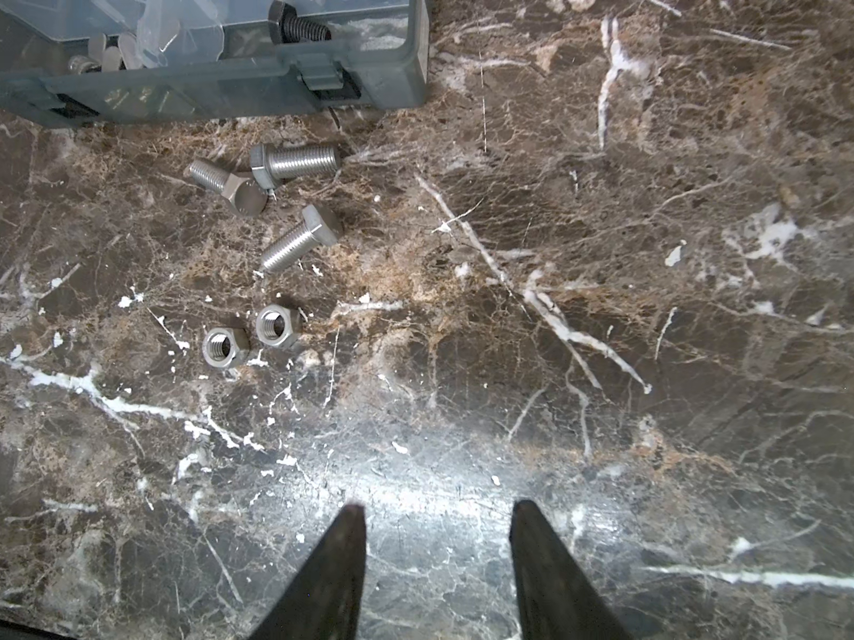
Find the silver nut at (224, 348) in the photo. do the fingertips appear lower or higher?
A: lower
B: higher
A
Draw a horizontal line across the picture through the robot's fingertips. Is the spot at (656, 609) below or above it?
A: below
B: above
A
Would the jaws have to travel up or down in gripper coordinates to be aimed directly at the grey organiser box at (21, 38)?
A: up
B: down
A
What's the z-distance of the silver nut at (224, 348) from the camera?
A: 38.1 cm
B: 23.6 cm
B
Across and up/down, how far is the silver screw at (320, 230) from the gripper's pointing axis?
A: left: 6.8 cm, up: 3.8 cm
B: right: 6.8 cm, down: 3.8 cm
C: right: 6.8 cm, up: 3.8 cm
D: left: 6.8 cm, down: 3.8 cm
A
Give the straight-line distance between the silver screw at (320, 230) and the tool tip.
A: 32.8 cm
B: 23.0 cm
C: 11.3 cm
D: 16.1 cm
D
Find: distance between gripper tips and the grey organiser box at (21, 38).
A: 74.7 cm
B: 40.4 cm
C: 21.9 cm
B
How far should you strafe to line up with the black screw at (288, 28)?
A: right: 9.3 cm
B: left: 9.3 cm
B
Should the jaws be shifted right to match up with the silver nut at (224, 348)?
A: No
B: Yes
A
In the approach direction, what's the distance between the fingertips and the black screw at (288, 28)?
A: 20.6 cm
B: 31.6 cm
A
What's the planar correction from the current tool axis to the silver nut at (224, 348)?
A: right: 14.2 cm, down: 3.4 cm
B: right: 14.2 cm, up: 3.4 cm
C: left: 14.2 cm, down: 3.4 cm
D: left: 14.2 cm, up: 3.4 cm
C
